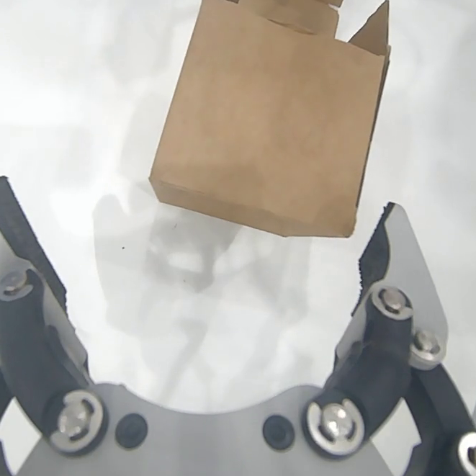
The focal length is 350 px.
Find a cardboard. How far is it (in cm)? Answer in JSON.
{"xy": [272, 115], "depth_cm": 13.6}
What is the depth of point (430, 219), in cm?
22.6
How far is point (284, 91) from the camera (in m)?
0.14
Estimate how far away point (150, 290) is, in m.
0.20
